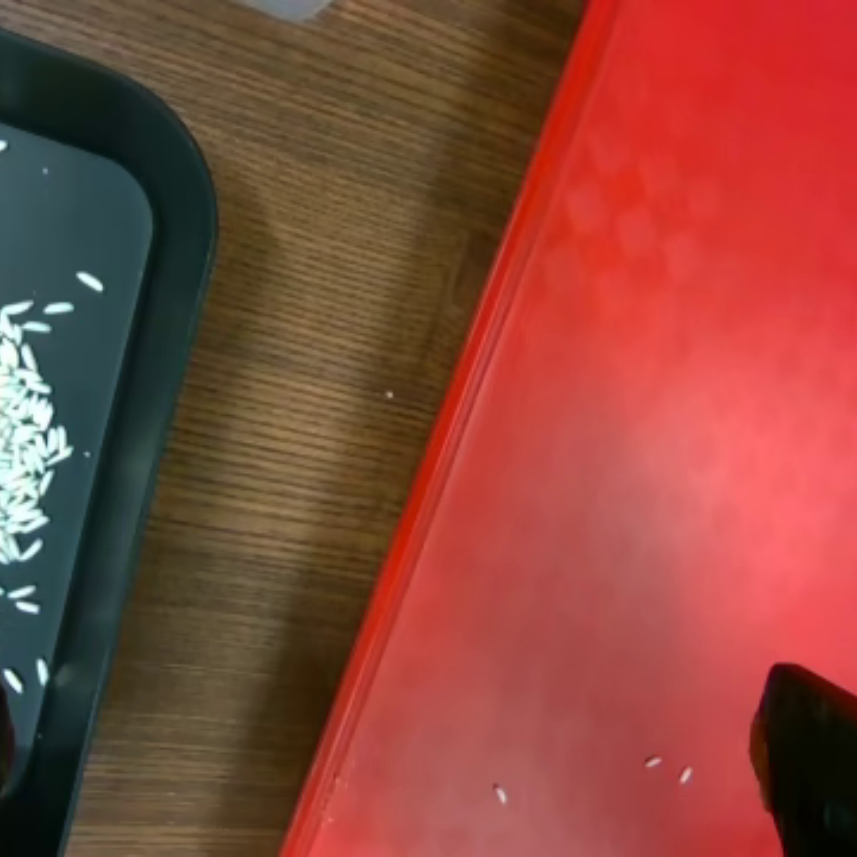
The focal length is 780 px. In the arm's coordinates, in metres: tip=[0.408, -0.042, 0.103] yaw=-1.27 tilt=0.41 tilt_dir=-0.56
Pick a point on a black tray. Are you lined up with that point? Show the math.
Black tray: at (94, 198)
Where the gripper would land: (250, 480)
Error right in the picture ~ -0.034 m
Error up in the picture ~ 0.069 m
Picture right, in the arm's axes = (cos(yaw), sin(yaw)) = (cos(-1.27), sin(-1.27)) = (0.296, -0.955)
Picture up, in the arm's axes = (-sin(yaw), cos(yaw)) = (0.955, 0.296)
Move = error right * picture right + error up * picture up = -0.034 * (0.296, -0.955) + 0.069 * (0.955, 0.296) = (0.056, 0.053) m
New position = tip + move = (0.408, -0.042) + (0.056, 0.053) = (0.464, 0.011) m
Distance to move = sqrt(0.056**2 + 0.053**2) = 0.077 m
Lined up (within 0.02 m)? 0.077 >= 0.02, so no
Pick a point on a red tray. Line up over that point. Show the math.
Red tray: at (786, 455)
Where the gripper would land: (250, 480)
Error right in the picture ~ 0.176 m
Error up in the picture ~ -0.004 m
Picture right, in the arm's axes = (cos(yaw), sin(yaw)) = (cos(-1.27), sin(-1.27)) = (0.296, -0.955)
Picture up, in the arm's axes = (-sin(yaw), cos(yaw)) = (0.955, 0.296)
Move = error right * picture right + error up * picture up = 0.176 * (0.296, -0.955) + (-0.004) * (0.955, 0.296) = (0.048, -0.169) m
New position = tip + move = (0.408, -0.042) + (0.048, -0.169) = (0.456, -0.211) m
Distance to move = sqrt(0.048**2 + (-0.169)**2) = 0.176 m
Already lined up (within 0.02 m)? 0.176 >= 0.02, so no
